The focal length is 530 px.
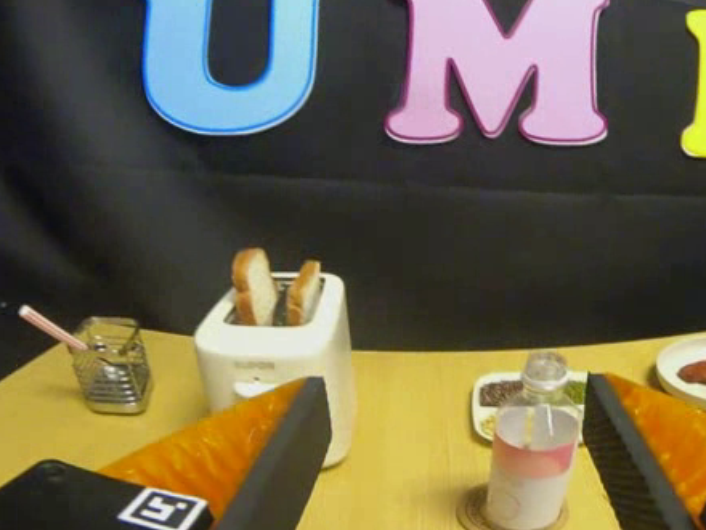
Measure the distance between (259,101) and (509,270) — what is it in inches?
18.65

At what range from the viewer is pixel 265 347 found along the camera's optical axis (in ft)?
1.381

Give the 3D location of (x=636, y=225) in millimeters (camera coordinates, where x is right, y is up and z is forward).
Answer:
(465, 62, 781)

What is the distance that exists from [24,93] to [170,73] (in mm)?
271

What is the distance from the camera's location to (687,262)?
0.808 meters

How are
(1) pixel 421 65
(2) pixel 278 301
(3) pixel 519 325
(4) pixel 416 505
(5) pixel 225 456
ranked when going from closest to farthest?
1. (5) pixel 225 456
2. (4) pixel 416 505
3. (2) pixel 278 301
4. (1) pixel 421 65
5. (3) pixel 519 325

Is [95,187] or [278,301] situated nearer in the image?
[278,301]

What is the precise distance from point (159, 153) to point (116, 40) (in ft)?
0.686

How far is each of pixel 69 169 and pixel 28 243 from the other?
17.0 centimetres

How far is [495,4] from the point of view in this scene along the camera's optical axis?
667mm

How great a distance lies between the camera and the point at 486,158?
738 millimetres

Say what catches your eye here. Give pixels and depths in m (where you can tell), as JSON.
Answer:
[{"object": "pink straw", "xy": [50, 326], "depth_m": 0.478}, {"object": "small glass cup", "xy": [116, 362]}, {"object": "white toaster", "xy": [275, 360], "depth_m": 0.422}, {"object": "small pale dish", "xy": [499, 399]}]

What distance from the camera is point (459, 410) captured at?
1.790 feet

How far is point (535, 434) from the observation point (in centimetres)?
31.5

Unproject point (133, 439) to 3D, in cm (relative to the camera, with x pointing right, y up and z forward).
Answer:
(-23.7, -21.6, 49.4)

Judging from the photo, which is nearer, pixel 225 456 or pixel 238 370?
pixel 225 456

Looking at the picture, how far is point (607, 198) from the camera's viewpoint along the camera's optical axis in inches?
30.05

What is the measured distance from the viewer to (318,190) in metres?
0.745
